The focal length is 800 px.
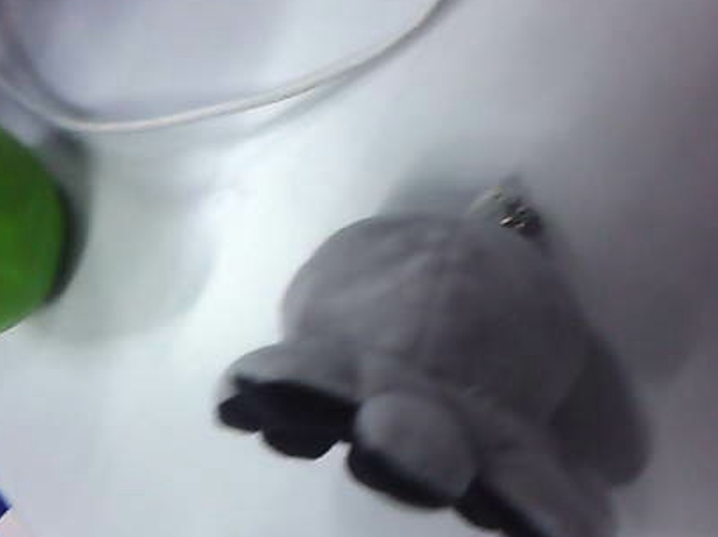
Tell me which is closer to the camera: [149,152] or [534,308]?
[534,308]

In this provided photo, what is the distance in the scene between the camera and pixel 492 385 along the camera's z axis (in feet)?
0.476

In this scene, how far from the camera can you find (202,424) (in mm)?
244

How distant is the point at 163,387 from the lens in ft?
0.832

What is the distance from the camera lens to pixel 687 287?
0.170 meters

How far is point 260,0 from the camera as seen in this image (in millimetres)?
240

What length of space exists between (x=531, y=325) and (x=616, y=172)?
0.156 feet

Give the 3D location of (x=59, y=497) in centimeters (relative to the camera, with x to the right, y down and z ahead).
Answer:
(-10.6, 8.1, 27.9)

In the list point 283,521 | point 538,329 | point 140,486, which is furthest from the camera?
point 140,486

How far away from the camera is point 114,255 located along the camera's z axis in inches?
10.61

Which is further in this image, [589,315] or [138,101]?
[138,101]

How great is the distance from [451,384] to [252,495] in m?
0.112

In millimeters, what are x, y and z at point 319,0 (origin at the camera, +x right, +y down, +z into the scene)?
(-11, -75, 227)

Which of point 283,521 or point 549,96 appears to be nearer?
point 549,96

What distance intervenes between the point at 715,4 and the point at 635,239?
50 millimetres

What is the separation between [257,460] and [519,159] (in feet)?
0.370

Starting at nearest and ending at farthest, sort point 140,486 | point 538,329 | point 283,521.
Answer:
point 538,329 < point 283,521 < point 140,486

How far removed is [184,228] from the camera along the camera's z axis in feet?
0.827

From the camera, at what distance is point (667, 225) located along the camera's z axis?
0.173 m

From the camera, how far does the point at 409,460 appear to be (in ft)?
0.397

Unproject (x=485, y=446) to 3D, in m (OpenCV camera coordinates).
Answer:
(0.021, 0.030, 0.136)

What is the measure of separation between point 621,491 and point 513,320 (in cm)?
5.3

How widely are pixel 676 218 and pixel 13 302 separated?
19.7cm
